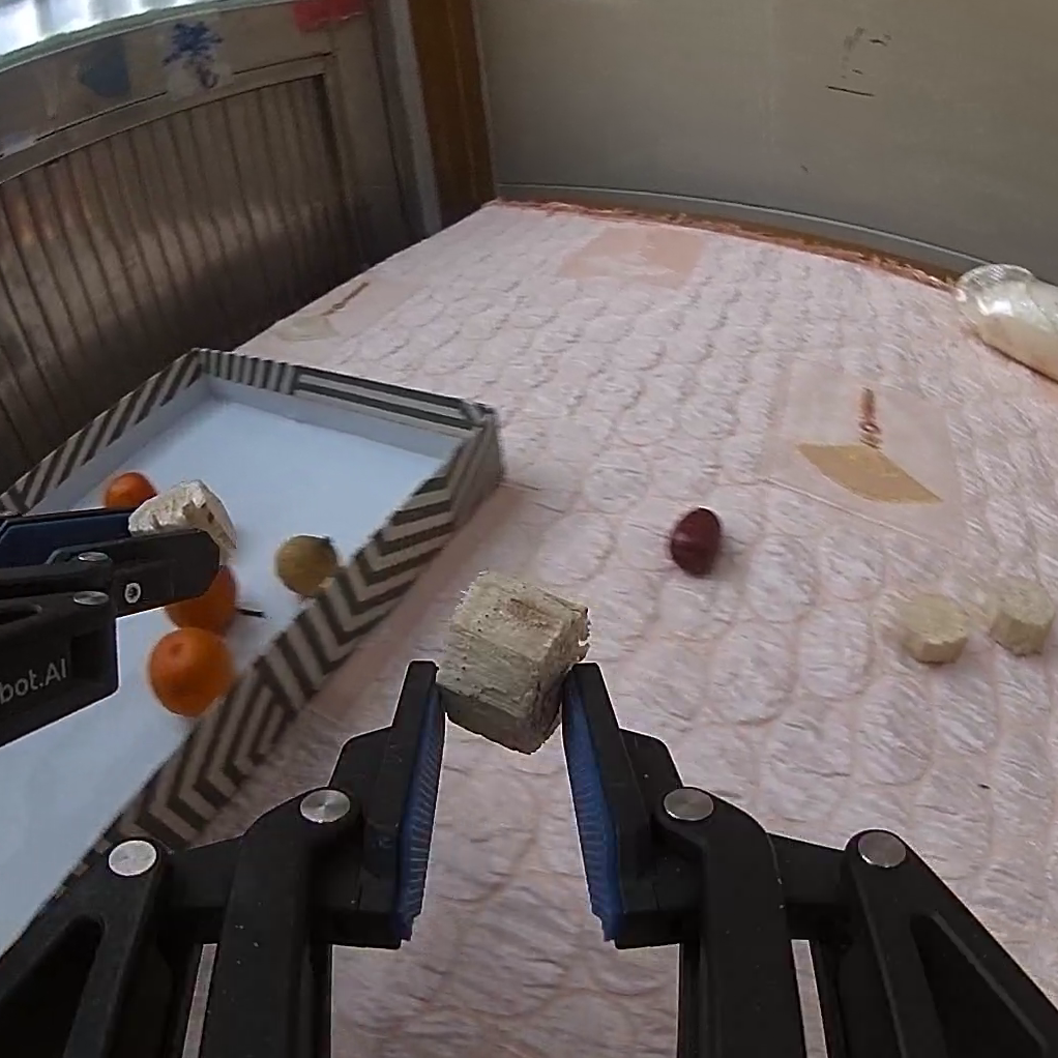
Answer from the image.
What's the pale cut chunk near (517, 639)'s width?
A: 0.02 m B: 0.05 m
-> A
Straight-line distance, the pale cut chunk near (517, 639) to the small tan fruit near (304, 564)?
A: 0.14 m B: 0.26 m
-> A
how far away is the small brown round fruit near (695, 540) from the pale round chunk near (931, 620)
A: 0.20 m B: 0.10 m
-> B
